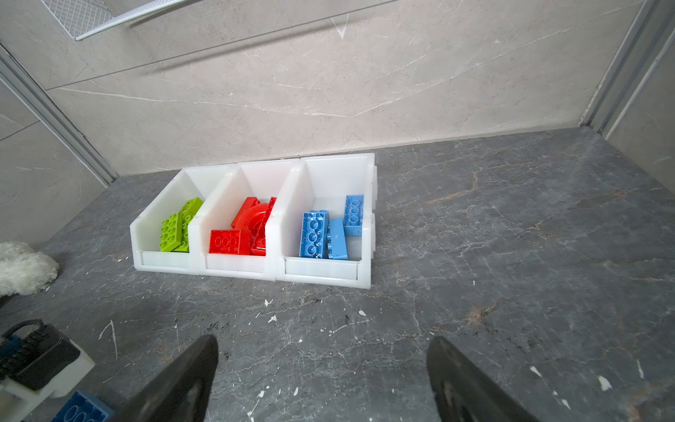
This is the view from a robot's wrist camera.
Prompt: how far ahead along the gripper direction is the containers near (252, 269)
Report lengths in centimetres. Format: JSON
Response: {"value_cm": 18.4}

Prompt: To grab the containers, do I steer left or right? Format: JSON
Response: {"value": "left"}

